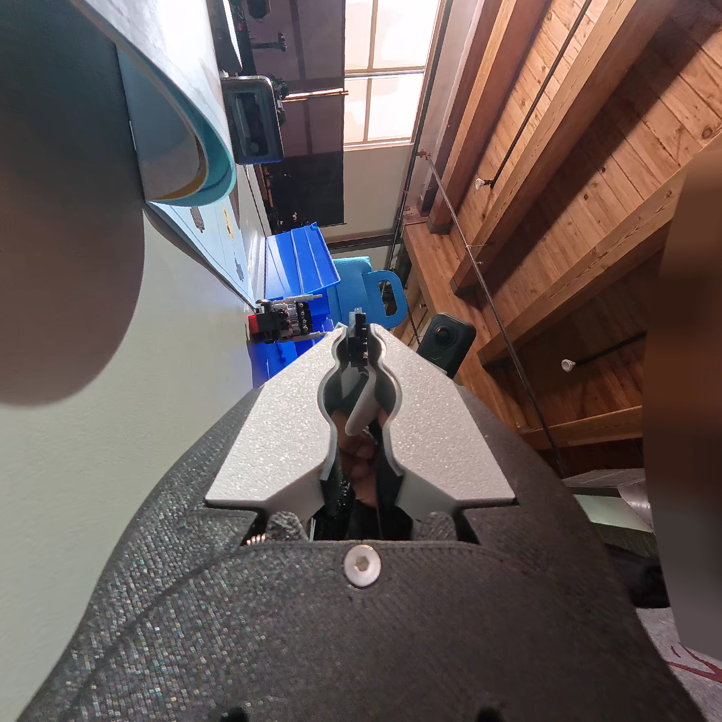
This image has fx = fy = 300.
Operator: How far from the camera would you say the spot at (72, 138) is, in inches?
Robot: 3 in
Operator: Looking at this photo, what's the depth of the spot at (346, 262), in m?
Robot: 0.89 m
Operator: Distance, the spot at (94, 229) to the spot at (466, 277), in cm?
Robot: 466 cm
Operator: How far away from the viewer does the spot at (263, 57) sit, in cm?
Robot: 288 cm
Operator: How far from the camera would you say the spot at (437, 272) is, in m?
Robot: 4.80 m
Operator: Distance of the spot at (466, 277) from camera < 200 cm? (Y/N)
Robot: N
